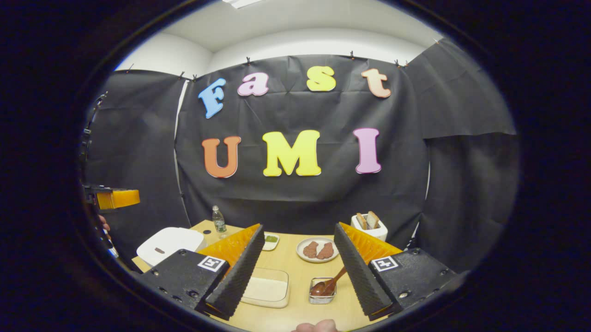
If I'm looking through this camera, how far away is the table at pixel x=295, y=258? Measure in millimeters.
545 mm
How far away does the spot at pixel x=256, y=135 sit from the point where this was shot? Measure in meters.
0.916 m
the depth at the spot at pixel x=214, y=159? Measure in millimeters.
921 mm
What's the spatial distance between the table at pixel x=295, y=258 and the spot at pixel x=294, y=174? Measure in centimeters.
54.8 cm
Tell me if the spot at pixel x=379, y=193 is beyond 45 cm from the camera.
yep
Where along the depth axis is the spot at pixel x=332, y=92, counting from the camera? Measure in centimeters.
86.8 cm
